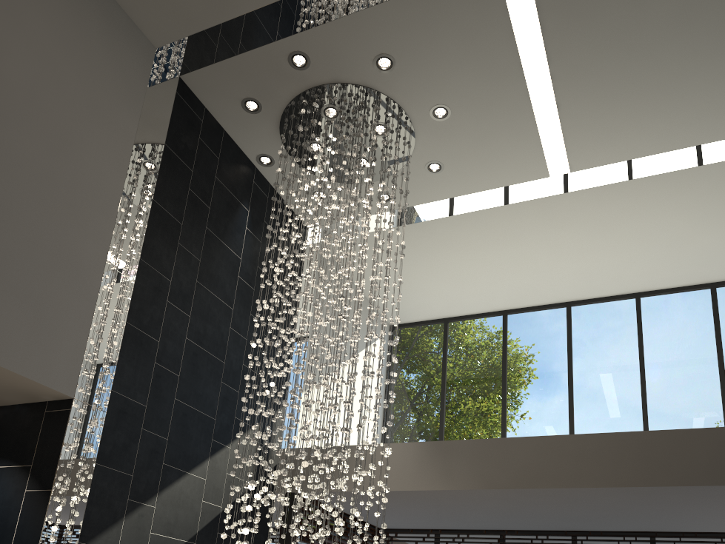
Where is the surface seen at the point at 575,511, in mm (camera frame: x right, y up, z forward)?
(2218, -2440, 6250)

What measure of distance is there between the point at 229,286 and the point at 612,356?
5.02 meters

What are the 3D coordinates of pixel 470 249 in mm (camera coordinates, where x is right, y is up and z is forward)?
(1312, 248, 8023)

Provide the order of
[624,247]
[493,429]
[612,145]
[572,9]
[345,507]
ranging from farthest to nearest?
[493,429], [624,247], [345,507], [612,145], [572,9]

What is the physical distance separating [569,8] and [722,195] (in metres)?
2.87

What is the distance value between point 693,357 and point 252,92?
5891mm

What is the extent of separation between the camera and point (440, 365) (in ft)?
30.2

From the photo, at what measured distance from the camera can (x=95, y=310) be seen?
4659 mm

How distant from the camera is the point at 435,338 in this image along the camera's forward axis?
9466 mm

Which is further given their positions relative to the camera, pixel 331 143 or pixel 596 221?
pixel 596 221

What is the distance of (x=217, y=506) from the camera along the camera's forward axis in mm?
5397

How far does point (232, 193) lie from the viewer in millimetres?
6581

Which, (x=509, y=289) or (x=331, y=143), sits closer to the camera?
(x=331, y=143)

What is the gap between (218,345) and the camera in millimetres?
5890

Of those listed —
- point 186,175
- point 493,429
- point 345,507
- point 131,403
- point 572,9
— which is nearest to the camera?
point 131,403

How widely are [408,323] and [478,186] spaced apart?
10.6 ft

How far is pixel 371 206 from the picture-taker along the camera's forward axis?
6284 mm

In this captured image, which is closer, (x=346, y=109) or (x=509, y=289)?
(x=346, y=109)

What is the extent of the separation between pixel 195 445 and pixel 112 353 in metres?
1.13

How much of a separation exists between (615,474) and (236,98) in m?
4.78

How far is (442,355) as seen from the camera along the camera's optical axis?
9.27 metres

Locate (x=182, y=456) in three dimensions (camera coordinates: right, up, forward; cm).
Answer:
(-151, -151, 514)

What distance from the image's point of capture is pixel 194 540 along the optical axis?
504 centimetres
